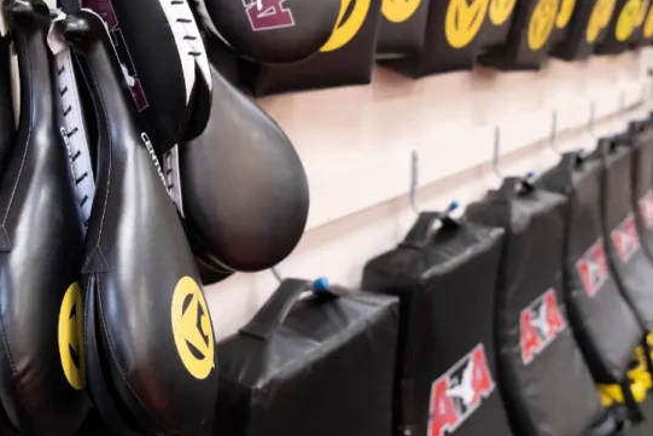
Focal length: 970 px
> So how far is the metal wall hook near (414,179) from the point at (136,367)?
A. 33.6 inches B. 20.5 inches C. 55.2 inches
A
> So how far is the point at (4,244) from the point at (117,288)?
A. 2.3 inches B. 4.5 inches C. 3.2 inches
C
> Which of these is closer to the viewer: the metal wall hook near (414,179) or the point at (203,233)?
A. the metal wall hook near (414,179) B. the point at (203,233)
B
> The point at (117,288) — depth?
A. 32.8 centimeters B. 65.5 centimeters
B
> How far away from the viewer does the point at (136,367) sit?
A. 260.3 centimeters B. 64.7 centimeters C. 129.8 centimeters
B
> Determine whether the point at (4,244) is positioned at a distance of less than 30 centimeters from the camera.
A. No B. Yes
A
